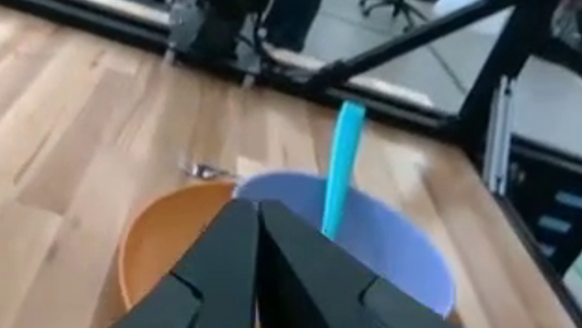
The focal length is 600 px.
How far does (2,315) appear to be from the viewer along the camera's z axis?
341 millimetres

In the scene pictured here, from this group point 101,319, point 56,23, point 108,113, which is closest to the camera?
point 101,319

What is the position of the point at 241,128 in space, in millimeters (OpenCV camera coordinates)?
(-57, -40, 667)

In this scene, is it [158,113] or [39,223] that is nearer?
[39,223]

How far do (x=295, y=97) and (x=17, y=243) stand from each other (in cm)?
47.9

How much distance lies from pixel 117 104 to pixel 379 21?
3642 mm

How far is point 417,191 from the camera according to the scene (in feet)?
2.269

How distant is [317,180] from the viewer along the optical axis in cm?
45.1

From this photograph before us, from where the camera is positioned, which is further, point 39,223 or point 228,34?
point 228,34

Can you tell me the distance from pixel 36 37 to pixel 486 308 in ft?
1.835

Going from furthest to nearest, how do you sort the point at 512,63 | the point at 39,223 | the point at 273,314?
the point at 512,63, the point at 39,223, the point at 273,314

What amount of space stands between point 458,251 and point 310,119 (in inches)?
9.78

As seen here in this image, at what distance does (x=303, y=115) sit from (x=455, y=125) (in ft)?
0.733

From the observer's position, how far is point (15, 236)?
397 millimetres

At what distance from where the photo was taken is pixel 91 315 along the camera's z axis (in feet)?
1.205

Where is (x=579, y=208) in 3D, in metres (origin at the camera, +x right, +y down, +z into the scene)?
(0.387, 0.058, 0.877)

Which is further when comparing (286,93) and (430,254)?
(286,93)

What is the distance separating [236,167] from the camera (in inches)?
23.16

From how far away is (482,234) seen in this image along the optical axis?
65.7 centimetres

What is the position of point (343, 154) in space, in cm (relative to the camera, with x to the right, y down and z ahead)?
(3.7, -0.7, 45.3)

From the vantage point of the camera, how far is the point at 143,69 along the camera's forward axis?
0.713 metres

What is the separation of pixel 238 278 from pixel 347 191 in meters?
0.382

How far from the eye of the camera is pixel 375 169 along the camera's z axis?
0.705 metres
